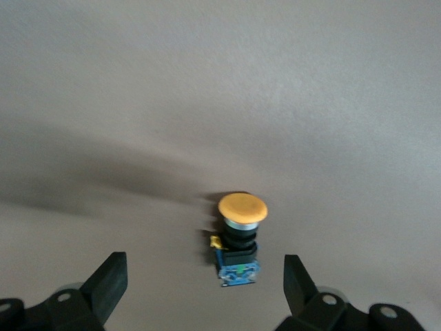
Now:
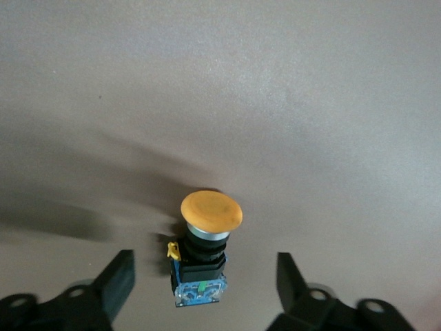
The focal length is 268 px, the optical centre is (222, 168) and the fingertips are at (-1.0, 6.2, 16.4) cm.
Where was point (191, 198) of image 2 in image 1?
[225, 200]
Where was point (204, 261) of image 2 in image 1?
[240, 248]
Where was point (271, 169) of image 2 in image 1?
[288, 172]
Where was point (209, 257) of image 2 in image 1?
[243, 245]
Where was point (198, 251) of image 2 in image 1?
[234, 240]
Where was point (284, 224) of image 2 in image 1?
[306, 217]
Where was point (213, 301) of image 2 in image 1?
[250, 282]
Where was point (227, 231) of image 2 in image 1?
[256, 222]
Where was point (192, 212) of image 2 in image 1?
[227, 210]
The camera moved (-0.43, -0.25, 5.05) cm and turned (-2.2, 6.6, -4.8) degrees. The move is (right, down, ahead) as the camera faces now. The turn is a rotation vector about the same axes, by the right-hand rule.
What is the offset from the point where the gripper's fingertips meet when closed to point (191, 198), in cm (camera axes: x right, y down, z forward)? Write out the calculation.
Match in image 1: (225, 200)
Lens distortion: small
With the camera's turn undone = (225, 200) rotated by (2.2, -6.6, 4.8) degrees = (192, 189)
Disparity in y = 189 - 198 = -9 px, too small to triangulate
Estimated depth ≈ 16.8 cm
Right of the camera = (x - centre x) × depth / focal length = (191 - 222) × 16.8 / 268 = -1.9 cm
Down from the camera = (y - centre y) × depth / focal length = (198 - 168) × 16.8 / 268 = 1.9 cm
Offset = (right, down, depth) - fingertips = (-1.9, 1.9, 16.8) - (-1.0, 6.2, 16.4) = (-0.9, -4.3, 0.4) cm
If I closed now, would that point be between the fingertips? no
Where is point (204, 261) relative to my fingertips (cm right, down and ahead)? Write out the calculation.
Match in image 1: (240, 248)
Lens distortion: small
With the camera's turn undone = (240, 248) rotated by (2.2, -6.6, 4.8) degrees = (203, 237)
Disparity in y = 237 - 261 = -24 px
Pixels from centre = 237 - 168 = 69 px
Depth = (focal length × move down - pixels from centre × move ahead) / disparity = (268 × (-0.25) - 69 × 5.05) / (-24) = (-67 - 348.45) / (-24) = -415.45 / (-24) = 17.3 cm
Right of the camera = (x - centre x) × depth / focal length = (204 - 222) × 17.3 / 268 = -1.2 cm
Down from the camera = (y - centre y) × depth / focal length = (261 - 168) × 17.3 / 268 = 6.0 cm
Offset = (right, down, depth) - fingertips = (-1.2, 6.0, 17.3) - (-1.0, 6.2, 16.4) = (-0.2, -0.2, 0.9) cm
If I closed now, would that point be between the fingertips? maybe
